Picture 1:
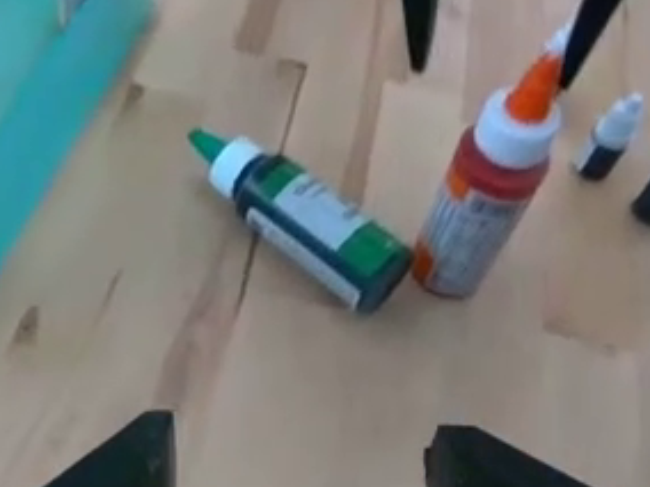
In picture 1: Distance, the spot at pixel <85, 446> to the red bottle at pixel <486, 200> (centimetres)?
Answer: Between the spot at pixel <85, 446> and the red bottle at pixel <486, 200>, the distance is 18 cm.
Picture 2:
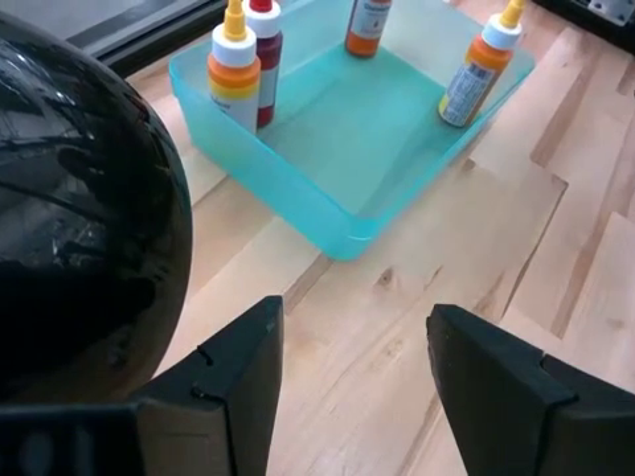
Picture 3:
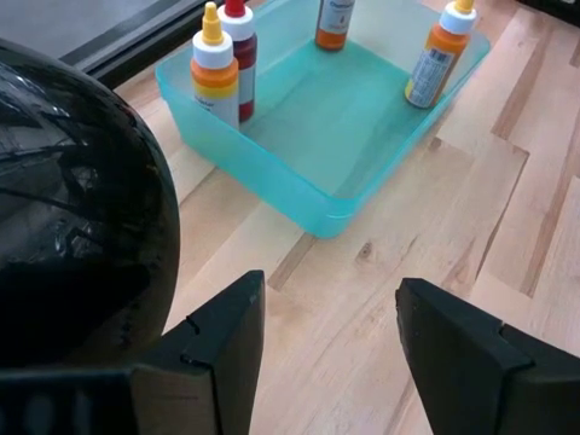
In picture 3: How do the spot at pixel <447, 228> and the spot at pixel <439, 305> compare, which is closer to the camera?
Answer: Of the spot at pixel <447, 228> and the spot at pixel <439, 305>, the shallower in depth is the spot at pixel <439, 305>.
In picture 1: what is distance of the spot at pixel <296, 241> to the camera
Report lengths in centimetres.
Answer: The spot at pixel <296, 241> appears at a camera distance of 32 cm.
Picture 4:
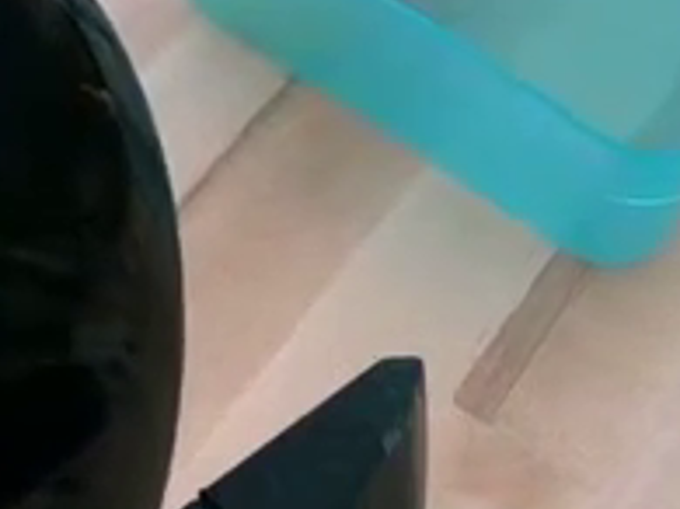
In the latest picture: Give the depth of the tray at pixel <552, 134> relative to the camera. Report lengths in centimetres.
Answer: Along the camera's viewing axis, the tray at pixel <552, 134> is 26 cm out.
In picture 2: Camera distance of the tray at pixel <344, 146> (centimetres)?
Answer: Seen from the camera, the tray at pixel <344, 146> lies at a depth of 37 cm.
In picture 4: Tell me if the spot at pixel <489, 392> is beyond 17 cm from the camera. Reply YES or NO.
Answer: YES
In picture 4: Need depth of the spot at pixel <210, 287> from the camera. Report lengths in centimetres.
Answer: Judging by eye, the spot at pixel <210, 287> is 31 cm from the camera.
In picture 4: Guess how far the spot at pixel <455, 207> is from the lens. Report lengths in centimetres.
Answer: The camera is separated from the spot at pixel <455, 207> by 31 cm.
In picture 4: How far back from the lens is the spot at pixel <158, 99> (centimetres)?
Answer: Seen from the camera, the spot at pixel <158, 99> lies at a depth of 34 cm.
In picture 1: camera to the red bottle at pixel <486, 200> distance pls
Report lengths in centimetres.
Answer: The image puts the red bottle at pixel <486, 200> at a depth of 29 cm.
